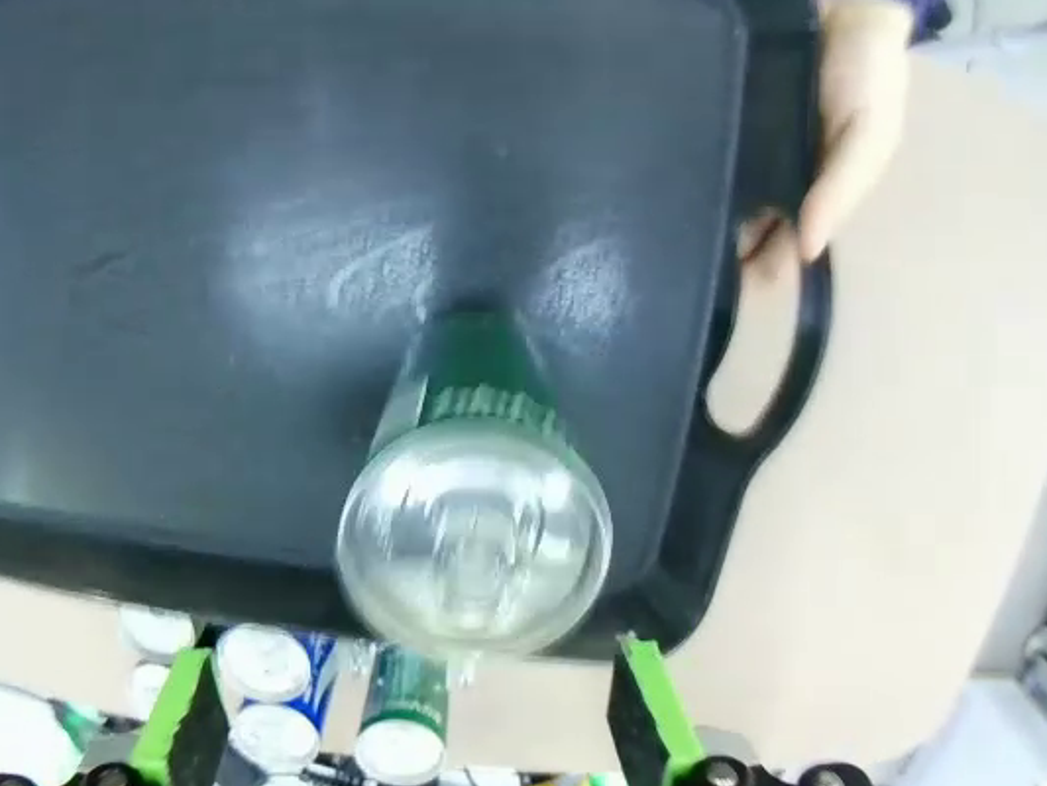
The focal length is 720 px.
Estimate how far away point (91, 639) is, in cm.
54.5
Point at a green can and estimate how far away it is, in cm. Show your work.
Position in the image: (399, 751)
Opposite edges: (363, 709), (444, 727)
Span in pixels = √((444 − 363)² + (727 − 709)²) = 83 px
True span ≈ 4.7 cm
Depth = focal length × true span ÷ span in pixels = 720 × 4.7 ÷ 83 = 40.8 cm
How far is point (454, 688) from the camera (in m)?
0.533
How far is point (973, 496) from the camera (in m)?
0.453
